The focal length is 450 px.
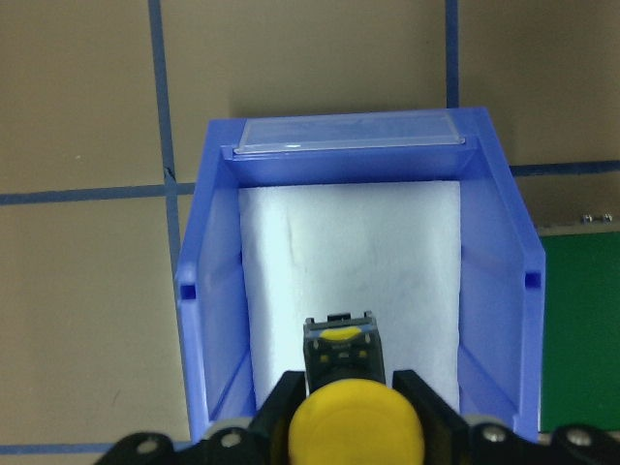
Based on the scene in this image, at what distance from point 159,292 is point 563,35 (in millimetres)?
394

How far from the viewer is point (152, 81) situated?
370 mm

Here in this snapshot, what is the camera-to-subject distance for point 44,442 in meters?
0.413

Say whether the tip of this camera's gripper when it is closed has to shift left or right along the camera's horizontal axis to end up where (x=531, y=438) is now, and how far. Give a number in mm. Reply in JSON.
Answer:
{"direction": "right", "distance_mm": 111}

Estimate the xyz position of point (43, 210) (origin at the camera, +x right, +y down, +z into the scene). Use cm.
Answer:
(-23.2, -2.0, 38.6)

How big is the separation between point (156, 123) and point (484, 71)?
0.891ft

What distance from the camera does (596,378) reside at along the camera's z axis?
315 mm

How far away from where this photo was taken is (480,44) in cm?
35.9

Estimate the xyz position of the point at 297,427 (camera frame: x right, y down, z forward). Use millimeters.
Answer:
(-4, 55, 128)

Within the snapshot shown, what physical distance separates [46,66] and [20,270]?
17.6 centimetres

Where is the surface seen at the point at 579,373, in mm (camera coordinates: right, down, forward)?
(188, 98, 315)

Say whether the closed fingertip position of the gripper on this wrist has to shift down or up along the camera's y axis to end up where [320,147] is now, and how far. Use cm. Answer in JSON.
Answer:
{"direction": "up", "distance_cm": 11.6}

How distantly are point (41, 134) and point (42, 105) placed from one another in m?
0.024

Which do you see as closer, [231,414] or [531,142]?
[231,414]

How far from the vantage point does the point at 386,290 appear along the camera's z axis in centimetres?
35.2

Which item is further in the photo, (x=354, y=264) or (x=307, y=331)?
(x=354, y=264)

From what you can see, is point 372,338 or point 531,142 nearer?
point 372,338

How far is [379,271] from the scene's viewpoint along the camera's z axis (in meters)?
0.350

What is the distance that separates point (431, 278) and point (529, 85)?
0.575 ft

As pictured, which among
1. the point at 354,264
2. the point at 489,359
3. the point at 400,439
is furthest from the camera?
the point at 354,264

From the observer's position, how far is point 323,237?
0.349 meters

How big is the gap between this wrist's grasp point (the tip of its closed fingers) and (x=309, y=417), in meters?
0.036

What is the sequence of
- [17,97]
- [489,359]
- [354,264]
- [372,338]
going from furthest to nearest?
[17,97] → [354,264] → [489,359] → [372,338]

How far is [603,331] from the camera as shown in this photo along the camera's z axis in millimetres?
311

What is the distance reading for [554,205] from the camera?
372 millimetres

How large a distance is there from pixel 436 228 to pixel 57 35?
34.5 cm

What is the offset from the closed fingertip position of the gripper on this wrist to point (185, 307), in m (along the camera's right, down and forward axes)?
(-0.084, -0.016, 0.091)
